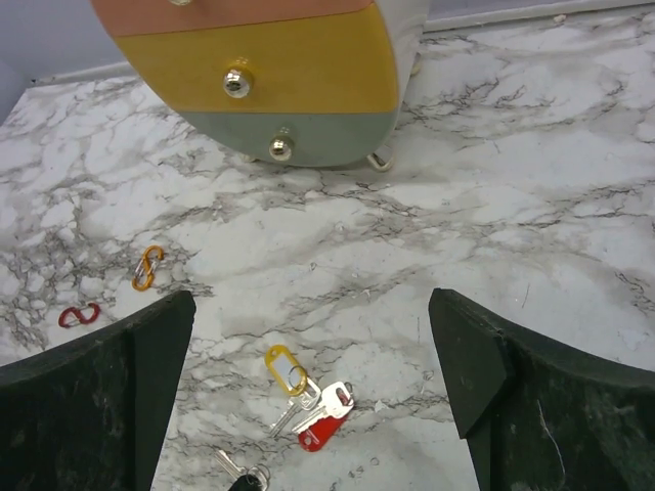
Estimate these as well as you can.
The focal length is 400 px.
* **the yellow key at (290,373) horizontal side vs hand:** left
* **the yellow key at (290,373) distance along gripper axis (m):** 0.046
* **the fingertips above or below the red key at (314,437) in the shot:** above
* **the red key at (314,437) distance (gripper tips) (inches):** 7.8
